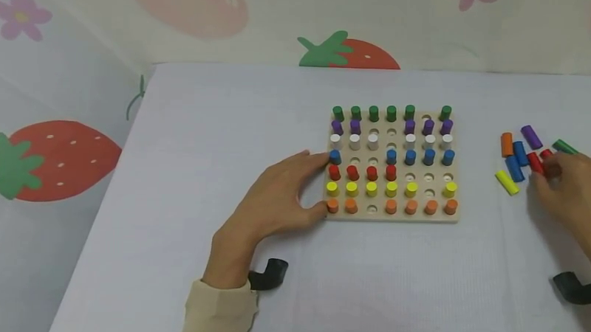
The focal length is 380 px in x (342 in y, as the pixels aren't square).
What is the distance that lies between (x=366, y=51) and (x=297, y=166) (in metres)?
0.239

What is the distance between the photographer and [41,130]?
0.665 m

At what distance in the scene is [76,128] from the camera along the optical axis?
70.4 centimetres

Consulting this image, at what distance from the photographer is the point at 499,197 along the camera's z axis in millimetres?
489

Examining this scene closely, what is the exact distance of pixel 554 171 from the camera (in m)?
0.458

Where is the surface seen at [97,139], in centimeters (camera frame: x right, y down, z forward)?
(-34.1, -5.2, 74.2)

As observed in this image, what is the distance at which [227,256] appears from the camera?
1.470 ft

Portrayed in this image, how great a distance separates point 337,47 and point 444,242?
36.6cm

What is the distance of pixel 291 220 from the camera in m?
0.468

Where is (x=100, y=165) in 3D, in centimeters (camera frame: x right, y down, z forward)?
(-35.1, -0.2, 77.7)

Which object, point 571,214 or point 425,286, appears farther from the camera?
point 425,286

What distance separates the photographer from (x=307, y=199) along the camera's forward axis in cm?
54.1

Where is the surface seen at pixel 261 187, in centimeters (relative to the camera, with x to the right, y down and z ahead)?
(-4.1, 3.1, 50.2)

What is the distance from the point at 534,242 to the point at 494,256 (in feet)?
0.187

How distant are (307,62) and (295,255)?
0.352 m

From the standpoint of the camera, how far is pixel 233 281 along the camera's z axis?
449 millimetres

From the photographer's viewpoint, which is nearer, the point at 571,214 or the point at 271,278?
the point at 571,214

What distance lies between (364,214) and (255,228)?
152 mm

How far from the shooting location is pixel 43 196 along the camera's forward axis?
0.727 m

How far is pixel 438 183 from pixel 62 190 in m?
0.641
